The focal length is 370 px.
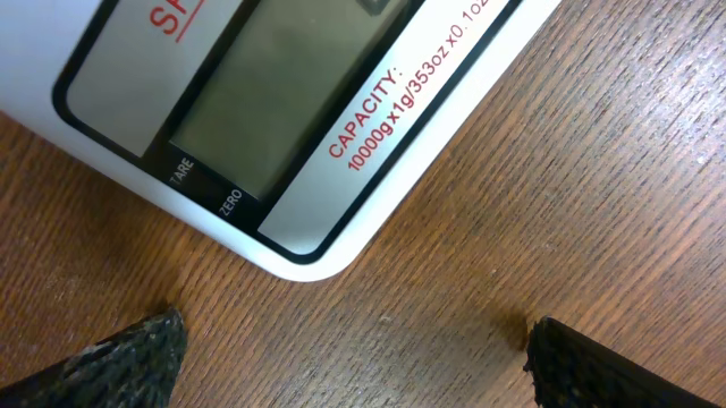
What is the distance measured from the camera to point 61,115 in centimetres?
6.4

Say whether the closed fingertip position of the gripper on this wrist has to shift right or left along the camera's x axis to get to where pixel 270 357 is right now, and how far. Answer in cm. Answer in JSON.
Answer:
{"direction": "left", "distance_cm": 2.5}

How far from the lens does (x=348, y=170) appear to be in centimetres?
7.3

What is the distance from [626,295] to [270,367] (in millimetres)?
99

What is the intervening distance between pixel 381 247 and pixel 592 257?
56mm

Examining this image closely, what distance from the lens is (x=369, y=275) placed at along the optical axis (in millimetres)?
96

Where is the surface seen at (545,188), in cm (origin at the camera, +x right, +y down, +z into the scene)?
(4.5, -0.4, 9.1)

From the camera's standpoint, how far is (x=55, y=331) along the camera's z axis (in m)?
0.098

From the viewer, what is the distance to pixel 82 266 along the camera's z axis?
9.4 cm

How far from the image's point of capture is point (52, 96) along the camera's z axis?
0.063 m

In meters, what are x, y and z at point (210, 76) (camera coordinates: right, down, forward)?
(-0.027, -0.023, 0.065)

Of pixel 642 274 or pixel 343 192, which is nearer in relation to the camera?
pixel 343 192

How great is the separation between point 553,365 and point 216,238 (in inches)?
3.30

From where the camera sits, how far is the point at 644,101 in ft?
0.286

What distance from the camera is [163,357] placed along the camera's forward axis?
8.5 centimetres

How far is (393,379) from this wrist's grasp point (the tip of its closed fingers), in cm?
2.0

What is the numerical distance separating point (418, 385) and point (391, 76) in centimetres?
8.4

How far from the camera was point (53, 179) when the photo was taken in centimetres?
8.9

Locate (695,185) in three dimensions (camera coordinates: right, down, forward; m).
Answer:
(0.084, -0.005, 0.092)

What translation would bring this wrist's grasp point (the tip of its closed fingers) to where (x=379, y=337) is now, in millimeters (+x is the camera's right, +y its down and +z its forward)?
(5, 2, 5)

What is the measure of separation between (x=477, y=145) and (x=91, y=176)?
94mm

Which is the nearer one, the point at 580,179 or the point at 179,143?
the point at 179,143

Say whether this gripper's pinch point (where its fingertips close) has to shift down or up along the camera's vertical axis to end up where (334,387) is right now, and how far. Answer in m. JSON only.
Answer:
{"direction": "down", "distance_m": 0.018}

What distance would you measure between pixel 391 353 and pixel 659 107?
0.300 feet
